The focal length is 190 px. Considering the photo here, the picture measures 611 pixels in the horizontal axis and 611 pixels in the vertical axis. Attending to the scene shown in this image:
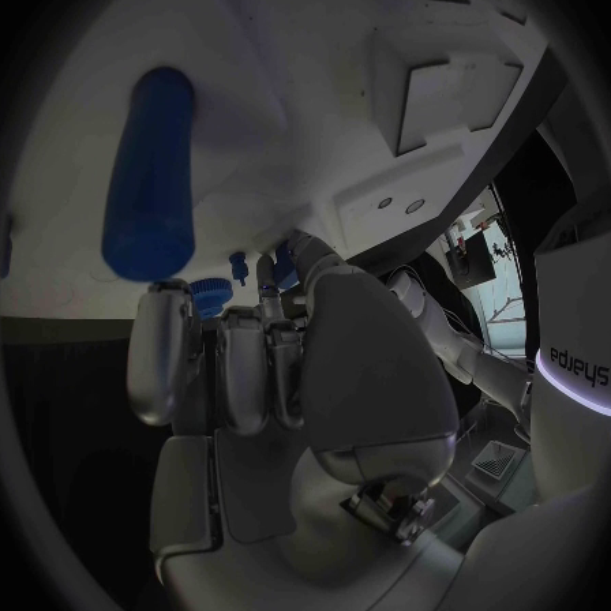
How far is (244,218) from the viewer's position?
4.27 inches

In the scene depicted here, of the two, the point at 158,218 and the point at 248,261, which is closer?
the point at 158,218

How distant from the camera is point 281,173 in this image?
87 mm

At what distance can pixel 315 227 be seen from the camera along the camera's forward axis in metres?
0.144

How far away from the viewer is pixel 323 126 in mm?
67

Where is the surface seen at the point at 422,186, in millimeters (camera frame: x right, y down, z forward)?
(101, -82, 125)

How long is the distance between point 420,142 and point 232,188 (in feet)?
0.313

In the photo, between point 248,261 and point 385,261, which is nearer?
point 248,261

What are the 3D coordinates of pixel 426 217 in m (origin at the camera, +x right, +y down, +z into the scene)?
(0.170, -0.098, 0.212)

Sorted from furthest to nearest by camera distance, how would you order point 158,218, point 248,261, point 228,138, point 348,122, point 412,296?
1. point 412,296
2. point 248,261
3. point 348,122
4. point 228,138
5. point 158,218

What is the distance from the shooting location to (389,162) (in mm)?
101

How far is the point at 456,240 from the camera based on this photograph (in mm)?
1203

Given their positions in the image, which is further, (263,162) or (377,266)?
(377,266)

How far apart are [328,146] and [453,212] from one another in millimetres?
329

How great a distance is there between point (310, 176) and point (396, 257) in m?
0.391

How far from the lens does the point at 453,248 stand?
1247mm

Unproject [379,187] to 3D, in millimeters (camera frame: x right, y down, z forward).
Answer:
(53, -68, 114)

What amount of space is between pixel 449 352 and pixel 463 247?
126.2 cm

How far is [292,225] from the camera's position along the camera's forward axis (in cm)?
13.1

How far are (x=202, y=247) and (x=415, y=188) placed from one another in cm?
17.2

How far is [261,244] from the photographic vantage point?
13.5 cm

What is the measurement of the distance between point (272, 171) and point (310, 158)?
0.068ft

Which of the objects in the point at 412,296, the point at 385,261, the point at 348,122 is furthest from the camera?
the point at 385,261
